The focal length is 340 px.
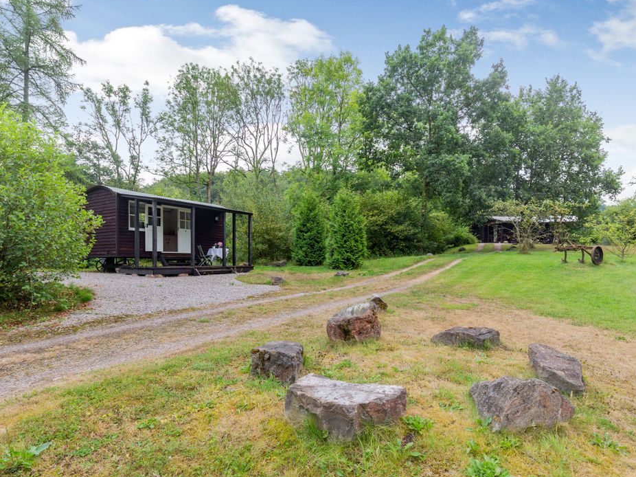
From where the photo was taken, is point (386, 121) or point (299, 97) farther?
point (299, 97)

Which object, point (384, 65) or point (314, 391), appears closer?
point (314, 391)

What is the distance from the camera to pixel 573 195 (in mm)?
25377

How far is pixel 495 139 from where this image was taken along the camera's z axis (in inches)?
899

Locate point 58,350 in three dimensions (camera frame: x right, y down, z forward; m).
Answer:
(-3.90, 1.69, 5.23)

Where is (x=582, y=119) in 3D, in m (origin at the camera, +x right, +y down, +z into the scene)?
(20.63, -9.22, 26.46)

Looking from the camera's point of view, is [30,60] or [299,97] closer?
[30,60]

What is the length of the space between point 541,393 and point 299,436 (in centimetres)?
202

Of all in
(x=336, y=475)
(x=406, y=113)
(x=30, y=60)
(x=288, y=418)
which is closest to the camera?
(x=336, y=475)

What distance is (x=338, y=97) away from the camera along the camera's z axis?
27252mm

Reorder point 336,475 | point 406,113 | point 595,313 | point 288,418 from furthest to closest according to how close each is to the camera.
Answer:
1. point 406,113
2. point 595,313
3. point 288,418
4. point 336,475

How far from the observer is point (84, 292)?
28.6 ft

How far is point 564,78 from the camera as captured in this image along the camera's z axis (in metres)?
29.3

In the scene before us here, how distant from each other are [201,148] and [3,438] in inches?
1177

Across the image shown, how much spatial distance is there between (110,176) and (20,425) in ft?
100

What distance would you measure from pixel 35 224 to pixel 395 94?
23.2 meters

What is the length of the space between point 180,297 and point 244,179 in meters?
23.1

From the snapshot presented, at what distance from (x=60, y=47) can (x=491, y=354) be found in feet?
76.7

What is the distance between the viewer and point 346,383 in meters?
3.14

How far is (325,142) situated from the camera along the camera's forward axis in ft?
82.7

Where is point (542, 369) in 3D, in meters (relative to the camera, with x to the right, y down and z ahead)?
(2.51, 1.46, 3.74)

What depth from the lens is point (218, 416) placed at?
10.0ft

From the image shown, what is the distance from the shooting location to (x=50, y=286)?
7736mm
